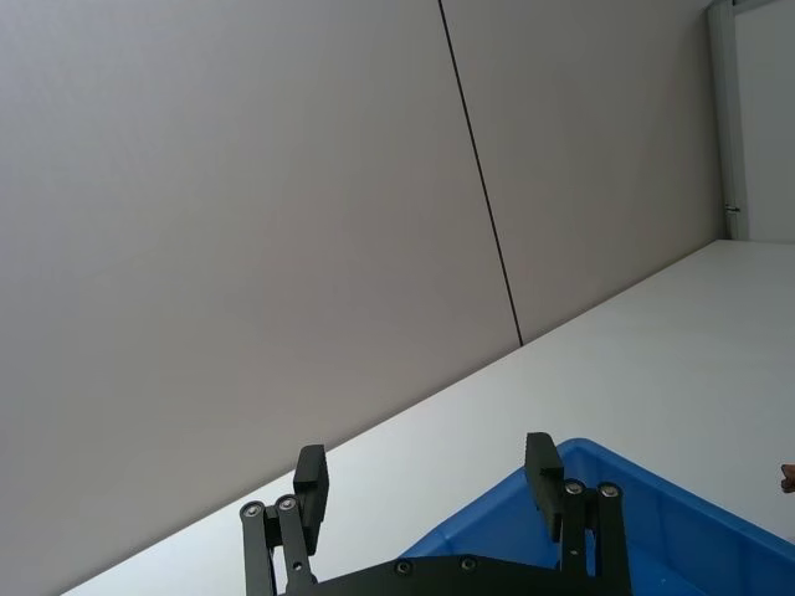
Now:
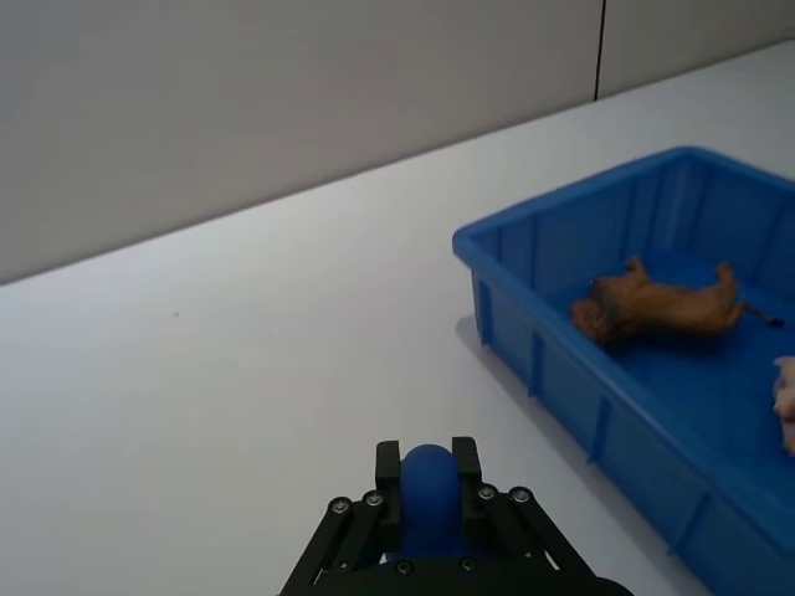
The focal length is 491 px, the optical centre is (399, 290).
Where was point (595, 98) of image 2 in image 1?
[520, 343]
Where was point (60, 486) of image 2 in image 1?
out of view
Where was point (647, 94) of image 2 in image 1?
[565, 331]
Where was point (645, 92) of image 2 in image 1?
[563, 328]
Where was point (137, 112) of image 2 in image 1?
[105, 453]
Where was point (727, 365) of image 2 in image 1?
out of view
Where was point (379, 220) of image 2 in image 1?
[332, 517]
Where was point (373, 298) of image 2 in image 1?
out of view
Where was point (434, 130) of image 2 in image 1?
[380, 403]
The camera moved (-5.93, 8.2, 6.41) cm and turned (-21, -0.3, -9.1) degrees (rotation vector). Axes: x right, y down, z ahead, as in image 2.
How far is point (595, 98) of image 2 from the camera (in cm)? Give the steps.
Match in image 1: (520, 343)
Lens distortion: small
Without the rotation = (520, 343) rotated by (21, 0.3, 9.1) degrees = (530, 180)
Parallax in y = 180 - 98 = 82 px
Pixels from centre = 180 - 290 = -110 px
Depth = (focal length × move down - pixels from centre × move ahead) / parallax = (491 × 8.2 - (-110) × 6.41) / 82 = (4026.2 - (-705.1)) / 82 = 4731.3 / 82 = 57.7 cm
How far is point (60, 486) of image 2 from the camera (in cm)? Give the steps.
Match in image 1: out of view, so can't triangulate
Estimated depth ≈ 24.6 cm
